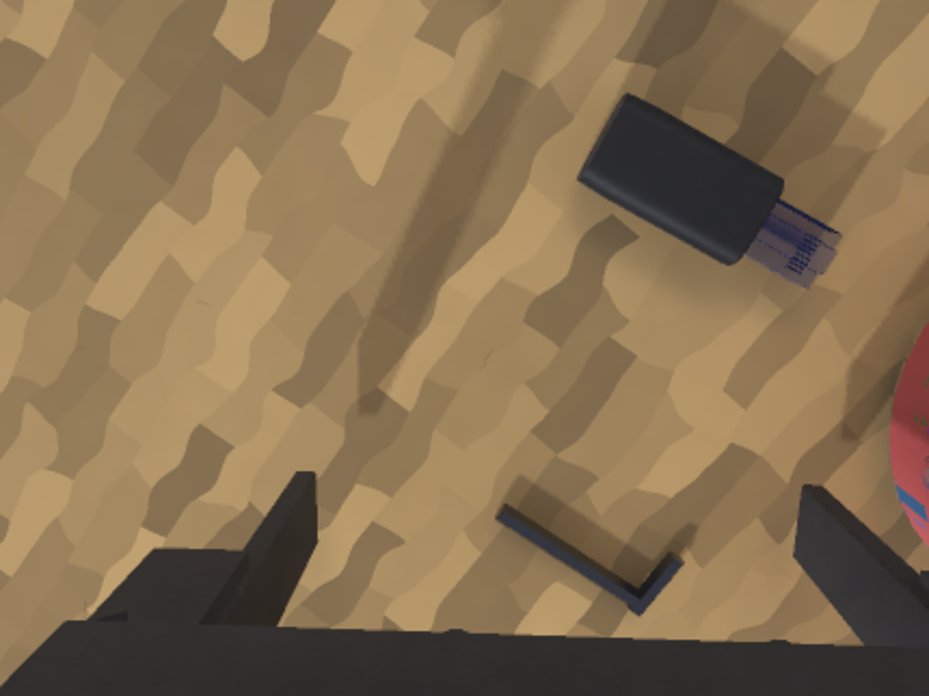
### How much further along its pointing direction must the tool tip go to reach the level of the hex key? Measure in m.
0.009 meters

### Fingertip proximity: the plug or the surface at (x=504, y=539)?
The surface at (x=504, y=539)

### Determine the left-right offset of the hex key from the fingertips. Measure in m.
Right by 0.009 meters

### Where does the surface at (x=335, y=215) sit, left or right, with respect to the gripper?
Left

### Operator question: how far should I jog the arm left/right and up/down to center on the surface at (x=463, y=212)? Measure in m.
Left by 0.019 meters, up by 0.060 meters

